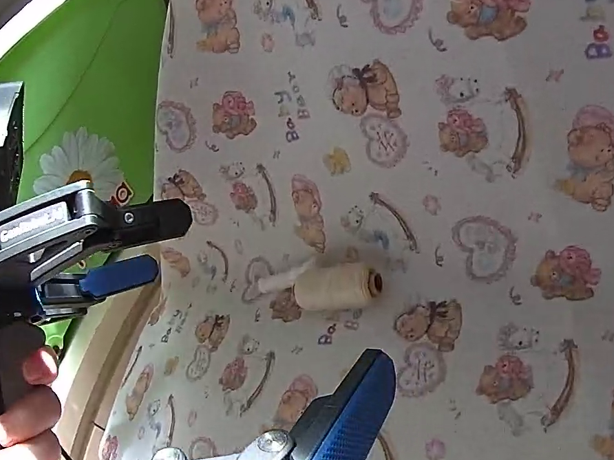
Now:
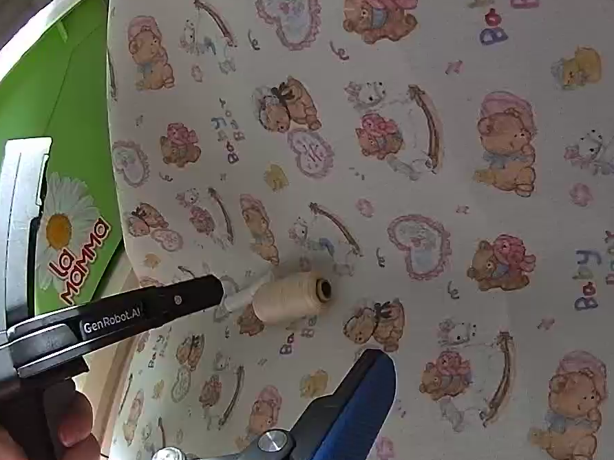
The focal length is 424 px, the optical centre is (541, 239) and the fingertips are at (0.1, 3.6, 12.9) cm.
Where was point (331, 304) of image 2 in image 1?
[381, 298]
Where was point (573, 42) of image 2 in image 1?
out of view
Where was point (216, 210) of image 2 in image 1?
[262, 188]
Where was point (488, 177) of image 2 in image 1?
[568, 187]
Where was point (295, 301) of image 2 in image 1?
[343, 291]
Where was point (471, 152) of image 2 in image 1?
[555, 160]
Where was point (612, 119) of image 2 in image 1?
out of view
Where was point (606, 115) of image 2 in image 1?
out of view
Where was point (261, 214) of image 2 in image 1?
[314, 197]
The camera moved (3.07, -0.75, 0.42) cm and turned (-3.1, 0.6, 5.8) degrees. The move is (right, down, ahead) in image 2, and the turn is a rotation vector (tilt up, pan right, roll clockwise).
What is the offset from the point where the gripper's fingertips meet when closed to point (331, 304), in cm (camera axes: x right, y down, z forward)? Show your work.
Same point in image 1: (381, 298)
Lens distortion: too large to triangulate
Depth by eye ≈ 21.6 cm
Right of the camera ≈ -11.8 cm
Down from the camera ≈ 3.7 cm
From the fingertips = (right, down, depth) - fingertips = (-11.8, 3.7, 21.6) - (0.1, 3.6, 12.9) = (-11.9, 0.1, 8.7) cm
If I closed now, would that point be between the fingertips? no
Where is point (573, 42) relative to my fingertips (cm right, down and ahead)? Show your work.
Same point in image 1: out of view, so can't triangulate
Depth by eye ≈ 14.6 cm
Right of the camera ≈ 1.2 cm
Down from the camera ≈ -7.4 cm
From the fingertips = (right, down, depth) - fingertips = (1.2, -7.4, 14.6) - (0.1, 3.6, 12.9) = (1.1, -11.0, 1.7) cm
If I closed now, would that point be between the fingertips? no
